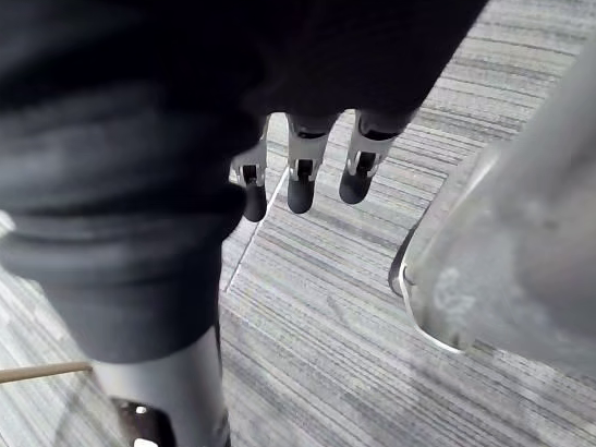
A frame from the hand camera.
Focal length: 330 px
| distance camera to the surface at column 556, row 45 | 480 mm. |
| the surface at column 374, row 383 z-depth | 463 mm. |
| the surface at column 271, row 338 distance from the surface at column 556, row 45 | 593 mm. |
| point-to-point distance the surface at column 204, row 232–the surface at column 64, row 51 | 29 mm. |
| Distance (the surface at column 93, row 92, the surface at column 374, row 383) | 508 mm. |
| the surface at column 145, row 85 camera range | 43 mm. |
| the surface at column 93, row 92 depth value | 40 mm. |
